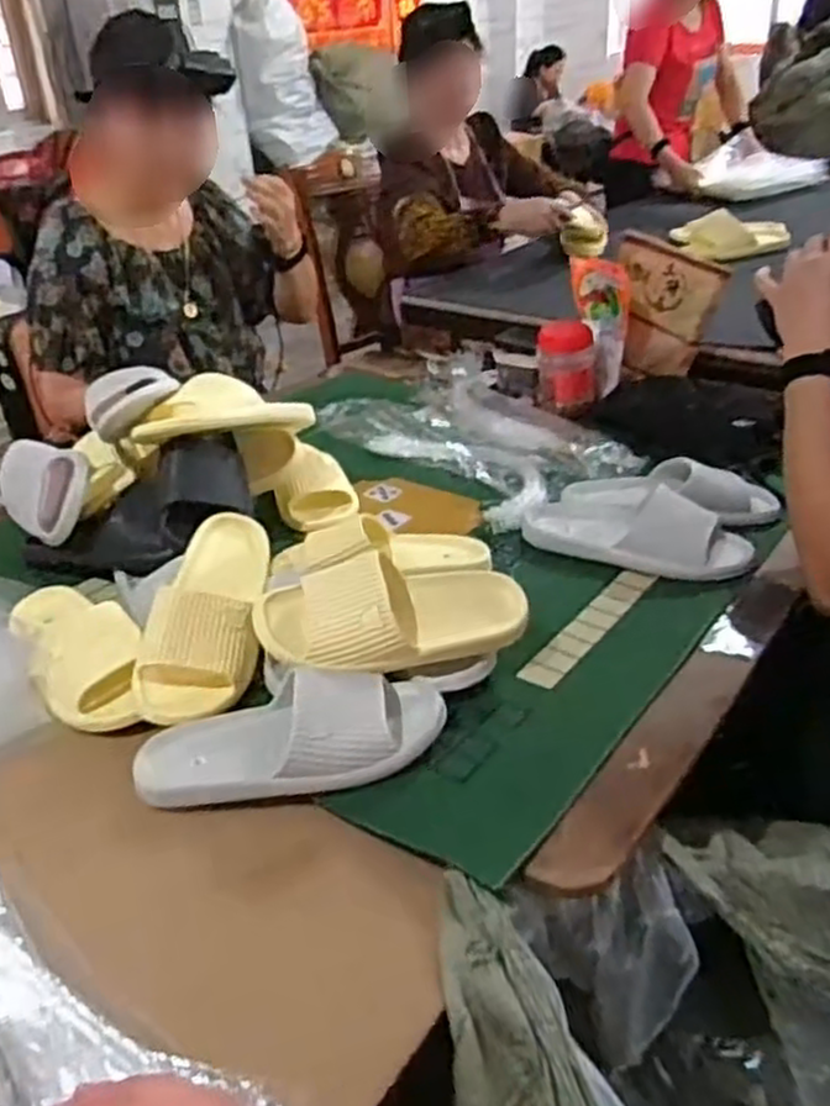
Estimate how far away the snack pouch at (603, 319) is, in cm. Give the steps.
Edges: (578, 257), (603, 397)
True size across the line of sight ≈ 24.2 cm
Apparent size = sqrt((603 - 578)^2 + (397 - 257)^2) = 142 px
Focal length ≈ 880 px
Distance = focal length * true size / apparent size = 880 * 24.2 / 142 = 150.0 cm
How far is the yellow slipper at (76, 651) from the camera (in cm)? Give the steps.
Edges: (76, 589), (76, 730)
True size across the line of sight ≈ 14.1 cm
Apparent size = 730 - 589 = 141 px
Distance = focal length * true size / apparent size = 880 * 14.1 / 141 = 88.0 cm
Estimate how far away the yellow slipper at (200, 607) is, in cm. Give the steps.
Edges: (228, 513), (183, 723)
True size across the line of sight ≈ 21.7 cm
Apparent size = sqrt((228 - 183)^2 + (723 - 513)^2) = 215 px
Distance = focal length * true size / apparent size = 880 * 21.7 / 215 = 88.8 cm
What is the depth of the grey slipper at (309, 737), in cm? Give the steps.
Edges: (137, 751), (447, 716)
True size across the line of sight ≈ 26.9 cm
Apparent size = sqrt((447 - 137)^2 + (751 - 716)^2) = 312 px
Distance = focal length * true size / apparent size = 880 * 26.9 / 312 = 75.9 cm
